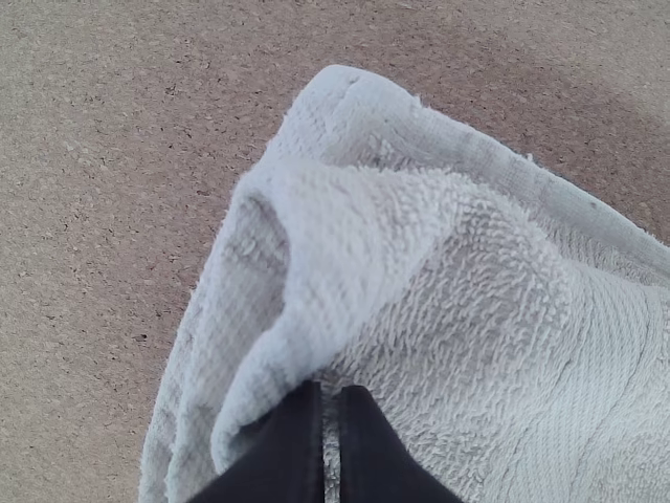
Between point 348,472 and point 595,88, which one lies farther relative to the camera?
point 595,88

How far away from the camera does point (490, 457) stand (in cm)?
12.7

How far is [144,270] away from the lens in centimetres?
13.4

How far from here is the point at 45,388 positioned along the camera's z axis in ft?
0.43

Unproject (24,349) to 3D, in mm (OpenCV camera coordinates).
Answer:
(-84, 22, 129)

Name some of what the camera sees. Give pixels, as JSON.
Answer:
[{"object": "towel", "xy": [471, 283]}]

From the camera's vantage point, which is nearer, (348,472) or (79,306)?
(348,472)

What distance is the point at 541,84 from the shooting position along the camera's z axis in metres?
0.15

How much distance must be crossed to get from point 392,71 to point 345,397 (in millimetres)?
90

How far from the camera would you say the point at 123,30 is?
0.13 metres

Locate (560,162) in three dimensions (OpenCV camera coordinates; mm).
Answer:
(60, -28, 147)

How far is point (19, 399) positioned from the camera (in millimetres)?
129

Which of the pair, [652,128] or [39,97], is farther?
[652,128]

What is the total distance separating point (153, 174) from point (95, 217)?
0.02m

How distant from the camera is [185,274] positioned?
0.14m

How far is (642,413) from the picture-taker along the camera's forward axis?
0.443 ft

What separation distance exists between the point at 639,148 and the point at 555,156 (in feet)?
0.11

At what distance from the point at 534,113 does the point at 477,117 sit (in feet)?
0.06
